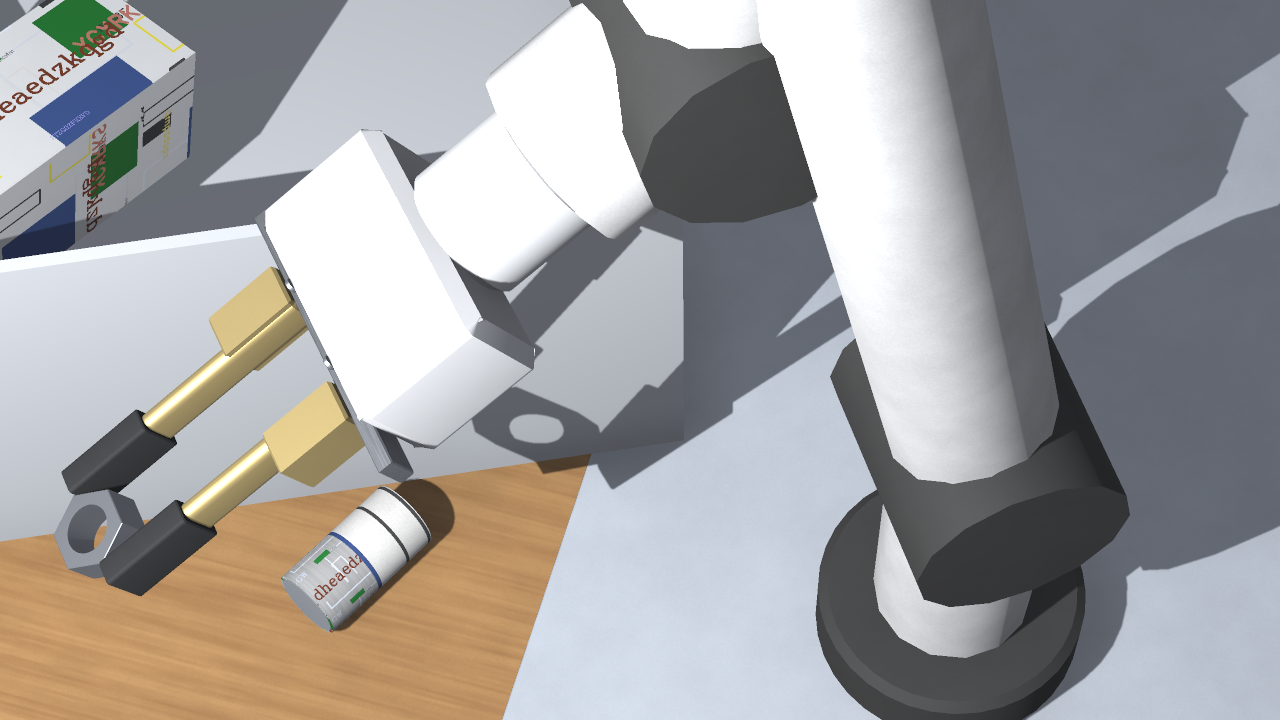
the nut at [86, 525] to the battery at [356, 558] dist (meters): 0.30
the nut at [86, 525] vs the surface at [89, 241] nearer: nut at [86, 525]
closer to camera (the surface at [1067, 452] vs the surface at [674, 390]): surface at [1067, 452]
the battery at [356, 558] camera depth (meters): 1.26
